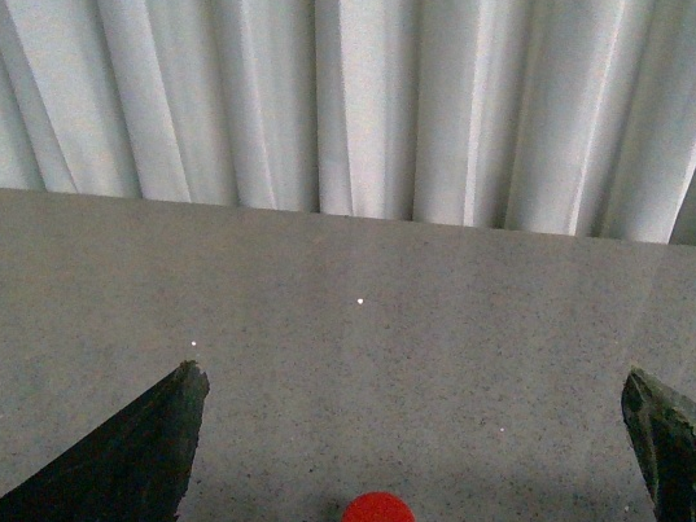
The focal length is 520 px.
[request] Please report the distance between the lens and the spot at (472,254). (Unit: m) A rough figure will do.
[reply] 0.63 m
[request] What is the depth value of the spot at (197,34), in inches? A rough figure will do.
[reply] 25 in
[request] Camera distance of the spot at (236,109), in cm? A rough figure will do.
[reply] 65 cm
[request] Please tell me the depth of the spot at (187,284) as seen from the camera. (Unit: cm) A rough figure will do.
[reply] 57 cm
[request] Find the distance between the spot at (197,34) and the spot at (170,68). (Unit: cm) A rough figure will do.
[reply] 5 cm
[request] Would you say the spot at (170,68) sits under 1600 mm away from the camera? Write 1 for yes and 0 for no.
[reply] 1
